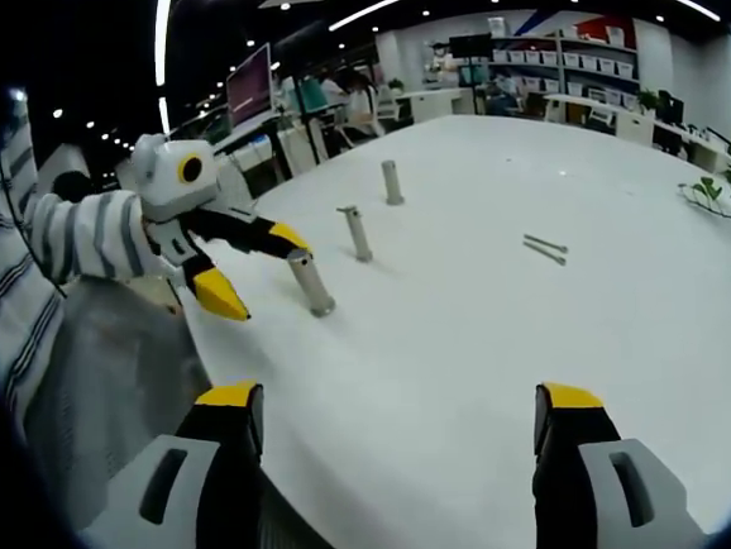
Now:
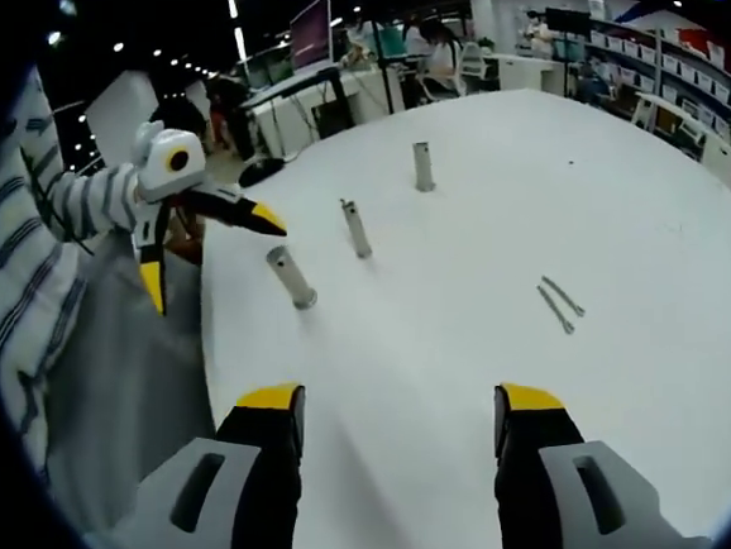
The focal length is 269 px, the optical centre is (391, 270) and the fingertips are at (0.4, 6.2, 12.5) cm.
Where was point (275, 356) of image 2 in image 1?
[308, 365]
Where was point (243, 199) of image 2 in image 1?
[259, 218]
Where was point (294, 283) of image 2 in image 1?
[314, 292]
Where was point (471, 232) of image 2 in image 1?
[450, 223]
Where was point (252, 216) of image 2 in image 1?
[269, 237]
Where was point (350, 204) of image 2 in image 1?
[353, 208]
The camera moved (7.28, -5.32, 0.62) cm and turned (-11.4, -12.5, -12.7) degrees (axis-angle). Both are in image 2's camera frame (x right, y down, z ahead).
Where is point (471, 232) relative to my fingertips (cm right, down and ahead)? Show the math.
Match in image 1: (450, 223)
Lens distortion: small
Corrected for the turn = (450, 223) rotated by (11.4, 12.5, 12.7) degrees = (538, 182)
Parallax in x = 538 − 471 = 67 px
Pixels from centre = 538 − 391 = 147 px
Depth = (focal length × move right − pixels from centre × move ahead) ÷ parallax = (269 × 7.28 − 147 × 0.62) ÷ 67 = (1958.32 − 91.14) ÷ 67 = 1867.18 ÷ 67 = 27.9 cm
Right of the camera ≈ 8.6 cm
Down from the camera ≈ -4.1 cm
From the fingertips = (right, down, depth) − fingertips = (8.6, -4.1, 27.9) − (0.4, 6.2, 12.5) = (8.2, -10.3, 15.4) cm
Is that point where the fingertips would close? no
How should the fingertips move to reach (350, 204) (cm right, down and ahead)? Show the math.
Match in image 1: (353, 208)
Lens distortion: small
Corrected for the turn = (353, 208) rotated by (11.4, 12.5, 12.7) degrees = (433, 148)
Parallax in x = 433 − 350 = 83 px
Pixels from centre = 433 − 391 = 42 px
Depth = (focal length × move right − pixels from centre × move ahead) ÷ parallax = (269 × 7.28 − 42 × 0.62) ÷ 83 = (1958.32 − 26.04) ÷ 83 = 1932.28 ÷ 83 = 23.3 cm
Right of the camera ≈ -3.6 cm
Down from the camera ≈ -5.9 cm
From the fingertips = (right, down, depth) − fingertips = (-3.6, -5.9, 23.3) − (0.4, 6.2, 12.5) = (-4.0, -12.1, 10.8) cm
Is that point where the fingertips would close? no
